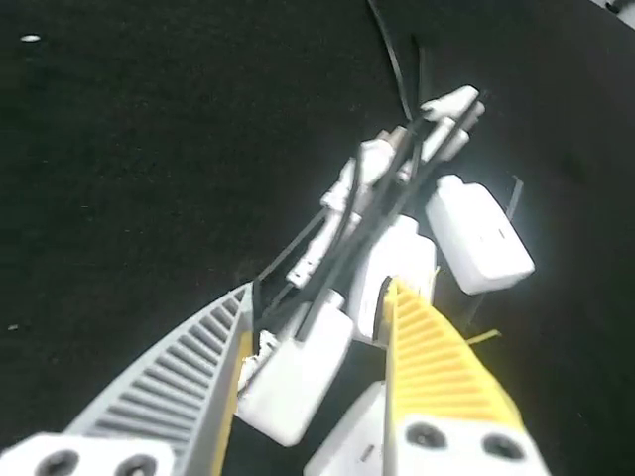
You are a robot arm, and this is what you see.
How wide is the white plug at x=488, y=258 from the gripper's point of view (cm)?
3.2 cm
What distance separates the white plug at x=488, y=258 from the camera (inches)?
7.7 in
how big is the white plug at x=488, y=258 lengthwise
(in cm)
5.7 cm
